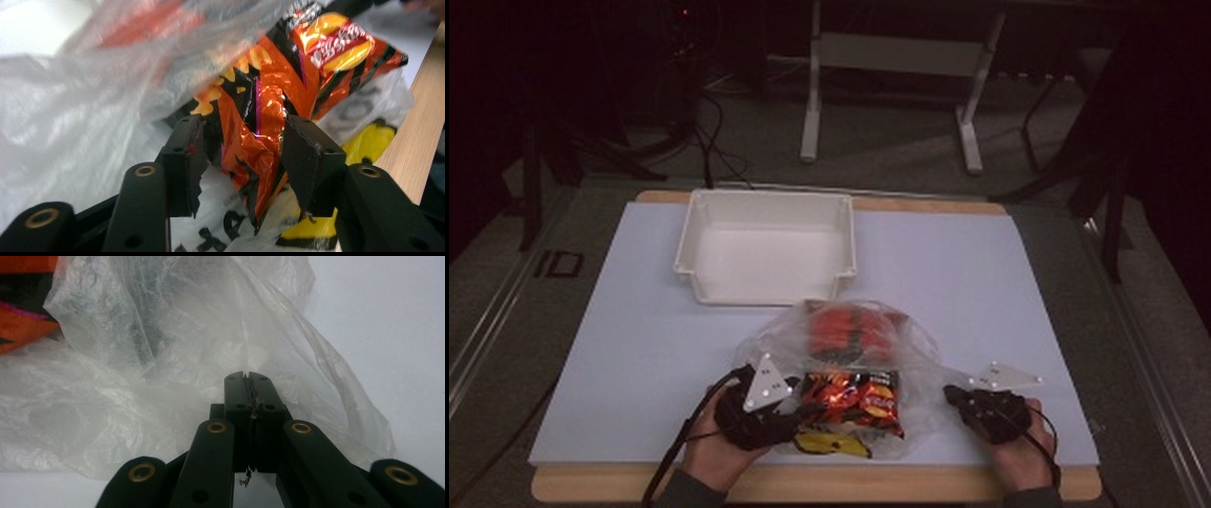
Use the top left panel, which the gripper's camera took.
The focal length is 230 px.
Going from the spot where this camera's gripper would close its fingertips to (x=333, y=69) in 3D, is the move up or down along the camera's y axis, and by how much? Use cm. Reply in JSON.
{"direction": "up", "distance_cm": 4.2}

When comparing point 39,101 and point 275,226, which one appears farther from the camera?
point 39,101

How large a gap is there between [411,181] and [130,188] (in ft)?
0.719

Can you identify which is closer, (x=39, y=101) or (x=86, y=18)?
(x=39, y=101)

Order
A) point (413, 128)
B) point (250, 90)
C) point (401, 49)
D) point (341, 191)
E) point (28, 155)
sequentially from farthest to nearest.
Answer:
point (401, 49)
point (413, 128)
point (28, 155)
point (250, 90)
point (341, 191)

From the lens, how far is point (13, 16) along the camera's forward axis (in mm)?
277

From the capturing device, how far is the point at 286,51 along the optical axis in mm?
159

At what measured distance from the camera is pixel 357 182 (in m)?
0.065

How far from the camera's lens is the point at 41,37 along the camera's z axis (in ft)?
0.836

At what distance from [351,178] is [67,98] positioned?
225mm

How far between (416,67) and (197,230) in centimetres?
26.8

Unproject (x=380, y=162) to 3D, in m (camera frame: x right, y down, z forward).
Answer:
(0.135, 0.031, 0.193)

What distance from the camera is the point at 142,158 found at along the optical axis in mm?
175

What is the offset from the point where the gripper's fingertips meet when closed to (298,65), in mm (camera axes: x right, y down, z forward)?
(42, -43, 44)

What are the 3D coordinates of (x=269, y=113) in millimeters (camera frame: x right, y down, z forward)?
(27, -8, 131)

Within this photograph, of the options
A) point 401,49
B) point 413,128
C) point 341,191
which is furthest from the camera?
point 401,49

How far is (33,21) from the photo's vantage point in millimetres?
272

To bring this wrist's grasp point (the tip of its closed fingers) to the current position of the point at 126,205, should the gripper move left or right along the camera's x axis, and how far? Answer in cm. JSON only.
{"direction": "left", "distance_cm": 3.4}

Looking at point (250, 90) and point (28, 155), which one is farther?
point (28, 155)

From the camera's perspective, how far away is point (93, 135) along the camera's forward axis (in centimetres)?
18.4

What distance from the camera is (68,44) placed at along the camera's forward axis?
240 millimetres

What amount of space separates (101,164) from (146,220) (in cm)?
14.1

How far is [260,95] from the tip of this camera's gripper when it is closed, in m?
0.042

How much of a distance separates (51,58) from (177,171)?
236 mm

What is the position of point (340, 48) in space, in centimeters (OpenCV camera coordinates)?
(8.5, -5.6, 16.2)

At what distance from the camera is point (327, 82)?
15.9 centimetres

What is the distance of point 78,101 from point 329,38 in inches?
8.34
